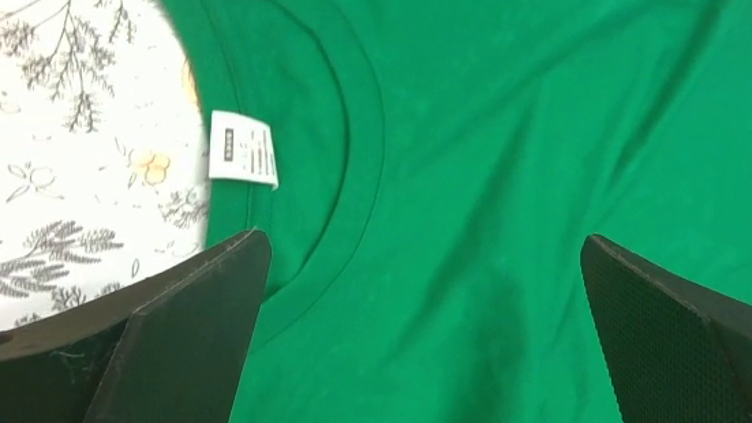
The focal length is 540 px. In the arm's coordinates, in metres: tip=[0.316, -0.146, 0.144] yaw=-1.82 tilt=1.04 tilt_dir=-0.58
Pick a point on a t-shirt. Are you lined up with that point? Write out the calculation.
T-shirt: pixel (505, 53)
Spot straight below the gripper: (298, 235)
Gap right in the image ≈ 0.120 m
Gap up in the image ≈ 0.107 m
Image right, in the arm's axes = (cos(yaw), sin(yaw)) = (cos(-1.82), sin(-1.82)) = (-0.247, -0.969)
Image up, in the arm's axes = (-sin(yaw), cos(yaw)) = (0.969, -0.247)
Move = gap right × image right + gap up × image up = 0.120 × (-0.247, -0.969) + 0.107 × (0.969, -0.247) = (0.074, -0.143) m
New position = tip + move = (0.316, -0.146) + (0.074, -0.143) = (0.390, -0.289) m
Length of the move = √(0.074² + (-0.143)²) = 0.161 m
Lined up (within 0.02 m)? 0.161 ≥ 0.02, so no
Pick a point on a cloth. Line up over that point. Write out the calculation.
Cloth: pixel (113, 182)
Spot straight below the gripper: (298, 235)
Gap right in the image ≈ -0.079 m
Gap up in the image ≈ 0.022 m
Image right, in the arm's axes = (cos(yaw), sin(yaw)) = (cos(-1.82), sin(-1.82)) = (-0.247, -0.969)
Image up, in the arm's axes = (-sin(yaw), cos(yaw)) = (0.969, -0.247)
Move = gap right × image right + gap up × image up = -0.079 × (-0.247, -0.969) + 0.022 × (0.969, -0.247) = (0.041, 0.071) m
New position = tip + move = (0.316, -0.146) + (0.041, 0.071) = (0.357, -0.075) m
Length of the move = √(0.041² + 0.071²) = 0.082 m
Lined up before moving (within 0.02 m)? 0.082 ≥ 0.02, so no
